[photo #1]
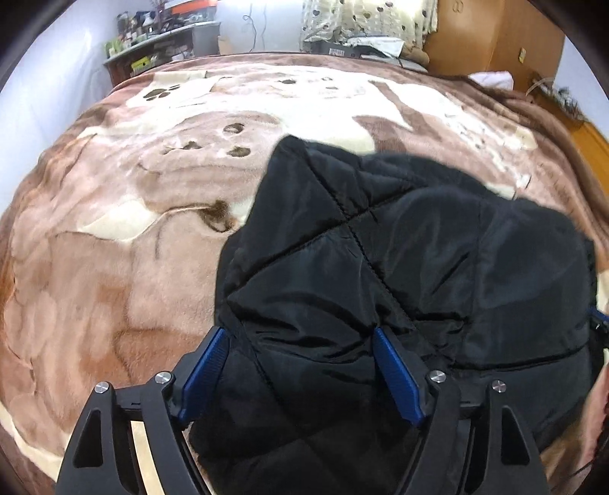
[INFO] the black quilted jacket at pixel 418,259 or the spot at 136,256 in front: black quilted jacket at pixel 418,259
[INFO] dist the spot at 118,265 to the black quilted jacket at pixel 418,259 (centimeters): 25.8
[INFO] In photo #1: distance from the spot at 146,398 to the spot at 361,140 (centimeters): 36.2
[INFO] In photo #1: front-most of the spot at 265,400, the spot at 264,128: spot at 265,400
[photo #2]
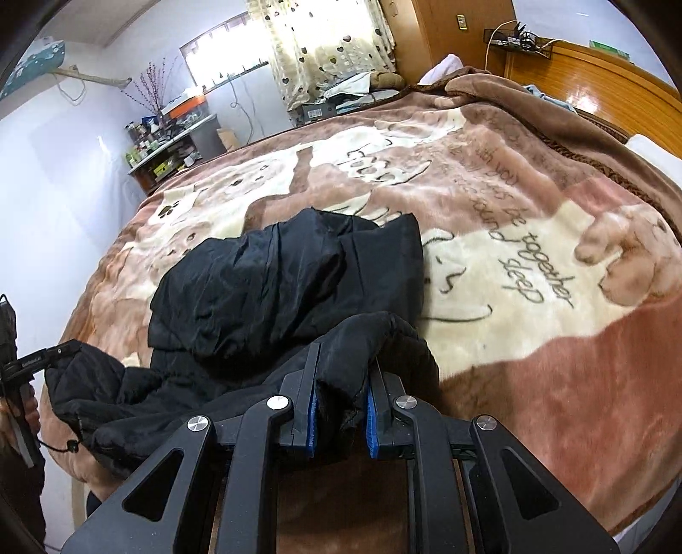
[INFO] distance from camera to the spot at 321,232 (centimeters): 36.6
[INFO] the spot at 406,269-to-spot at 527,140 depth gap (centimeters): 12.1
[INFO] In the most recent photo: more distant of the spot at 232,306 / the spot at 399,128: spot at 399,128
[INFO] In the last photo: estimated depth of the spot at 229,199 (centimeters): 78.5
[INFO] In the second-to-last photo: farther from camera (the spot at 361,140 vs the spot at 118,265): spot at 361,140
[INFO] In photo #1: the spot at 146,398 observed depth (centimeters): 5.6
